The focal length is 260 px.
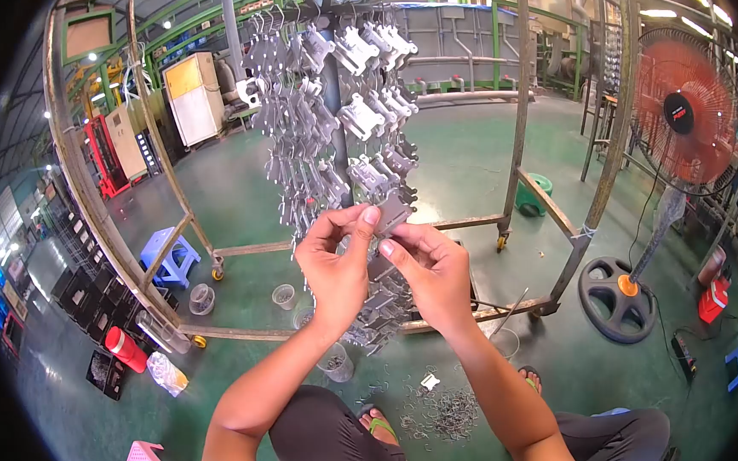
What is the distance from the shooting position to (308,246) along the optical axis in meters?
0.261

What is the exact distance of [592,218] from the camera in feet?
1.595

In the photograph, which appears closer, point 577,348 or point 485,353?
point 485,353

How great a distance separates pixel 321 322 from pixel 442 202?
4.509 ft

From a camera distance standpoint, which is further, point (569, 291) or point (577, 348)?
point (569, 291)

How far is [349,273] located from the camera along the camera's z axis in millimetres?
260

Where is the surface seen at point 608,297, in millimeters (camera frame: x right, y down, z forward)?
(1009, 292, 736)

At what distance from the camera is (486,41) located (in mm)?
2740

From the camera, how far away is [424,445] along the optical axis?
56.3cm

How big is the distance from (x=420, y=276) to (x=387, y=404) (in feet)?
2.143

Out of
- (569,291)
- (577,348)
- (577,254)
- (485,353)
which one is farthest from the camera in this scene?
(569,291)

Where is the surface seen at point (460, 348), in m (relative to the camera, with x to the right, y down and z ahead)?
(0.102, 0.135, 0.263)

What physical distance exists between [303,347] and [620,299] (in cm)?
121.0

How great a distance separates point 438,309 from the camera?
263 mm

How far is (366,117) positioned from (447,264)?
7.82 inches

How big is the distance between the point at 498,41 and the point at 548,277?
372.1 centimetres

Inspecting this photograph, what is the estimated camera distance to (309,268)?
26.2cm

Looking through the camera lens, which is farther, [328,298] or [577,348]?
[577,348]

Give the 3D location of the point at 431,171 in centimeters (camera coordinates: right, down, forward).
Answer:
(46.7, -44.1, 189.0)

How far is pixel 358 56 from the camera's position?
0.816 ft

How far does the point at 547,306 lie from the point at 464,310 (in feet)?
2.358

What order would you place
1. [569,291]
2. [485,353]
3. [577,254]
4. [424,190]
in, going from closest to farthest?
[485,353]
[577,254]
[569,291]
[424,190]

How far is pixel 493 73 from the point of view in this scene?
3.217 meters
